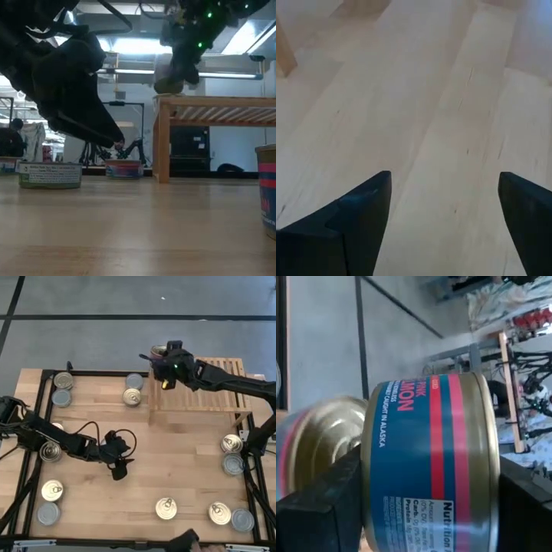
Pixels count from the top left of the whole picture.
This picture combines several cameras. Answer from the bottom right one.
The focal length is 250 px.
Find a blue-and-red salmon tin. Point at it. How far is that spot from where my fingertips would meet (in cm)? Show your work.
Where the fingertips would meet: pixel (412, 455), depth ≈ 10.9 cm
Blue-and-red salmon tin: pixel (432, 456), depth ≈ 8.0 cm
Forward = object depth - fingertip depth = 8.0 - 10.9 = -2.9 cm
Right of the fingertips ≈ 0.3 cm
Down from the fingertips ≈ -0.5 cm
Straight-line distance = sqrt(forward^2 + right^2 + down^2) = sqrt((-2.9)^2 + 0.3^2 + (-0.5)^2) = 3.0 cm
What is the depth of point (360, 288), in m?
2.015
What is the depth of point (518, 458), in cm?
277.5
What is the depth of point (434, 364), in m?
3.035
